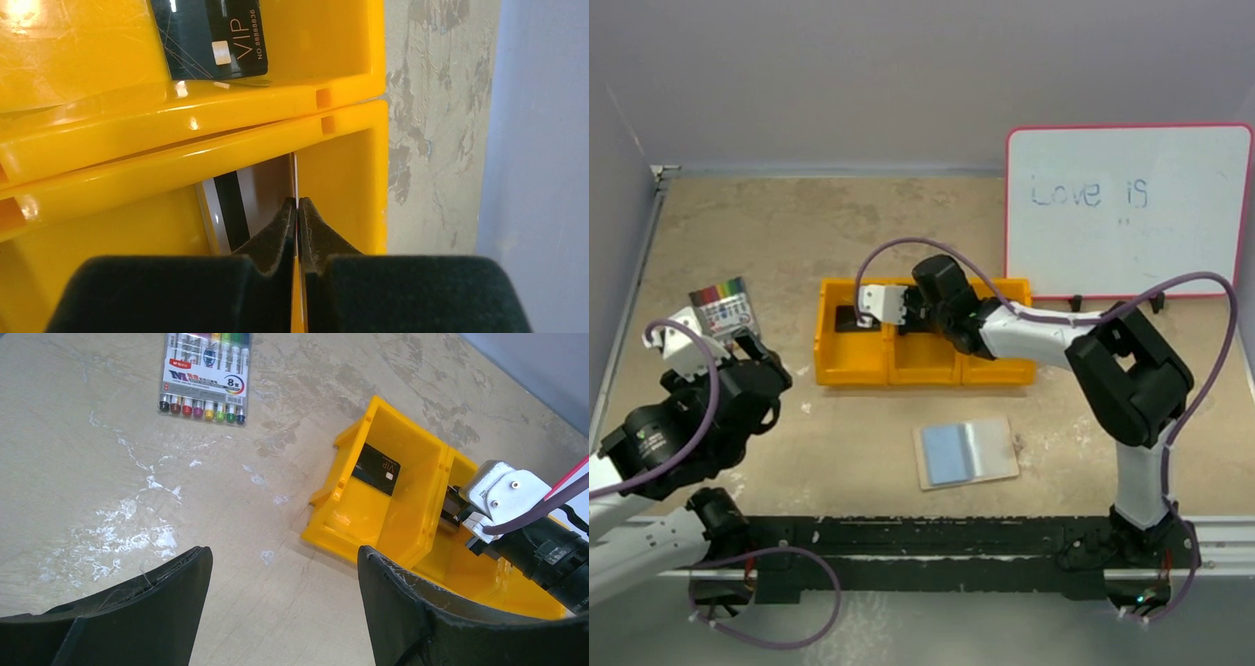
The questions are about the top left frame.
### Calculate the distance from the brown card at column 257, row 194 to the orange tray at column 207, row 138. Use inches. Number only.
3.3

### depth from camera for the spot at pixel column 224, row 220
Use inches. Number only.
6.4

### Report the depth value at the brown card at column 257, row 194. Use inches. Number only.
6.6

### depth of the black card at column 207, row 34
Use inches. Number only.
5.7

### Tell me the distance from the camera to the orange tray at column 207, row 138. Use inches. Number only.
3.4

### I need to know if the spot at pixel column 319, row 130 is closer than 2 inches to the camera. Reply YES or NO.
NO

